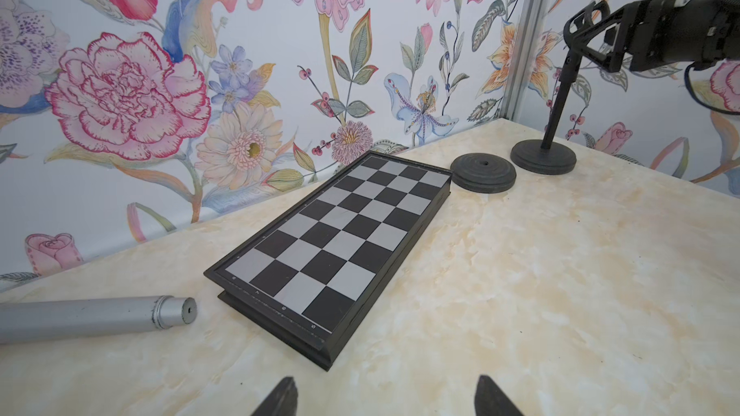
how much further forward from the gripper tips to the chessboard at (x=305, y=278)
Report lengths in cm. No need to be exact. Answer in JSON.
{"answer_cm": 16}
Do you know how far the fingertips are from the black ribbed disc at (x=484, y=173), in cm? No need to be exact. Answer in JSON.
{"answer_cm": 42}
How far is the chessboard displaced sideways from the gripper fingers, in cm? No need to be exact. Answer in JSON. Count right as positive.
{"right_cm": -8}
